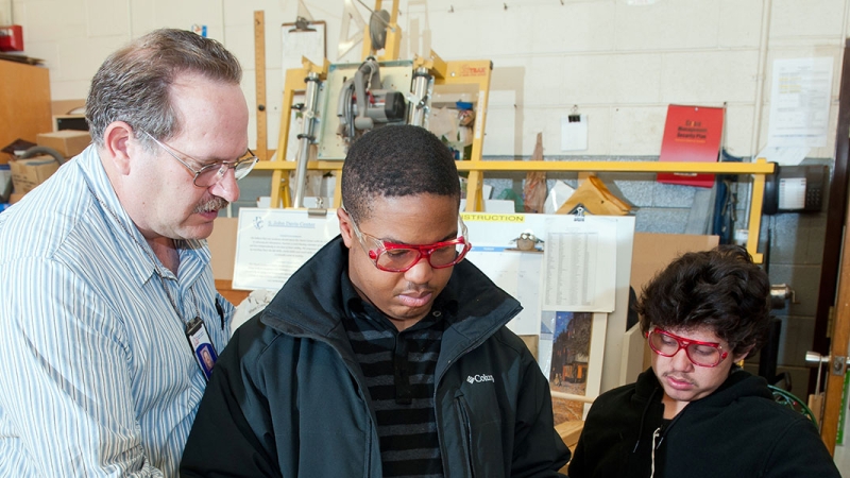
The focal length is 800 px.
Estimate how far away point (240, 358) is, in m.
1.26
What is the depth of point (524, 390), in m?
1.34
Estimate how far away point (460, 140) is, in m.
2.63
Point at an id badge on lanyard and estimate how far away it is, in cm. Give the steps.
Pixel: (201, 345)
Opposite edges: (192, 319), (208, 379)
Size in pixels = sqrt((208 - 192)**2 + (379 - 319)**2) = 62 px
True size ~ 10.7 cm
Depth = focal length * true size / size in pixels = 800 * 10.7 / 62 = 138.1 cm
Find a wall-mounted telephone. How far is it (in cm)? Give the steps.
Pixel: (795, 189)
Opposite edges: (764, 200), (829, 176)
Size in pixels = sqrt((829 - 764)**2 + (200 - 176)**2) = 69 px
True size ~ 22.0 cm
Depth = focal length * true size / size in pixels = 800 * 22.0 / 69 = 255.1 cm
